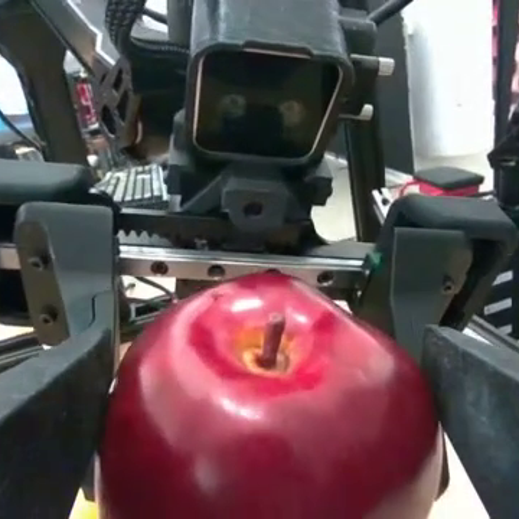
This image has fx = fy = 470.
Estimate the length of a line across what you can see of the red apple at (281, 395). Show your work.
Actual size ≈ 6.5 cm
Edge pixels: (113, 395), (430, 395)
Size in pixels = 430 - 113 = 317 px
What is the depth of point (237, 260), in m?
0.165
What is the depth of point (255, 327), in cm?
9.8
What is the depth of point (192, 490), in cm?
7.9
